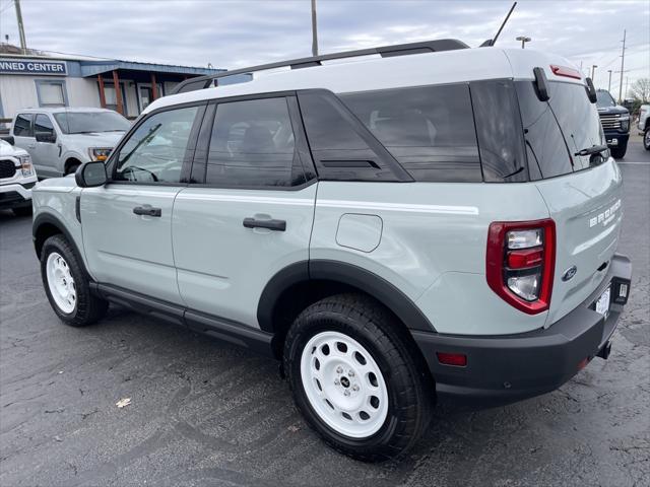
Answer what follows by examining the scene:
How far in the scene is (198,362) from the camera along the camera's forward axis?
382 centimetres

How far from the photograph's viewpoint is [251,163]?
2.99 meters

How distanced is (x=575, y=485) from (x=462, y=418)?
0.69m

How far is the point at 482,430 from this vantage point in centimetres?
289

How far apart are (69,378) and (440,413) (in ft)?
8.14

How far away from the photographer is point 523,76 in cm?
221

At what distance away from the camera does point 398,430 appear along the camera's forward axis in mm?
2451

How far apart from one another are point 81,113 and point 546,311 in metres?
11.3

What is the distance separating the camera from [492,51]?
2.20 meters

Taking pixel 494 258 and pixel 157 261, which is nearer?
pixel 494 258

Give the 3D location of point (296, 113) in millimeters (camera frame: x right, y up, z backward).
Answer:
(-151, 680, -2775)

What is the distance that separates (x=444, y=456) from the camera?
2.69m

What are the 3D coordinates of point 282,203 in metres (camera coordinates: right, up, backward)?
(-0.22, 0.20, -2.72)

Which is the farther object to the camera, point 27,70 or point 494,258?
point 27,70

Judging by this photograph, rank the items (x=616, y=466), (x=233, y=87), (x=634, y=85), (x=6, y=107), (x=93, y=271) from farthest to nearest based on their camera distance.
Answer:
(x=634, y=85) → (x=6, y=107) → (x=93, y=271) → (x=233, y=87) → (x=616, y=466)

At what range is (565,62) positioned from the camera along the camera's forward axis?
2.71 meters

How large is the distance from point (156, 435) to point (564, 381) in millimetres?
2118

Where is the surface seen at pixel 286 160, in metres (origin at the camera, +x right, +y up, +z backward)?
(-0.20, 0.44, -2.81)

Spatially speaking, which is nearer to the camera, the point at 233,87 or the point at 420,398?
the point at 420,398

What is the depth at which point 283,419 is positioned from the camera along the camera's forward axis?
3080 millimetres

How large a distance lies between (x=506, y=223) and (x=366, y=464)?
4.65ft

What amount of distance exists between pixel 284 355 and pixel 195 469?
0.71m

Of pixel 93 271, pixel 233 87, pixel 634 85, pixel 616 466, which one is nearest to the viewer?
pixel 616 466
